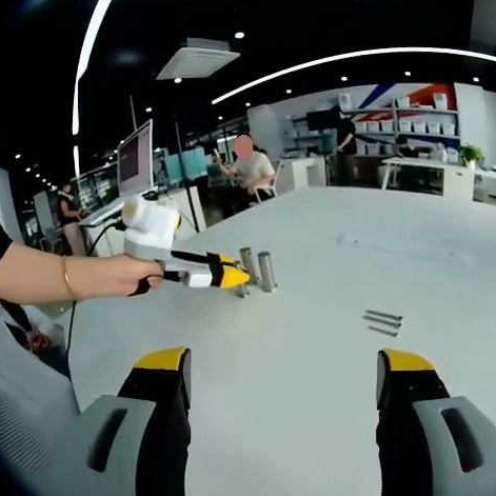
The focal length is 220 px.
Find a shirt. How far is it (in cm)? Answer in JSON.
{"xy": [253, 169], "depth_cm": 246.8}
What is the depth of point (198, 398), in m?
0.20
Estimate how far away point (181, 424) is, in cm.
6.1
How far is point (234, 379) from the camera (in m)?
0.22
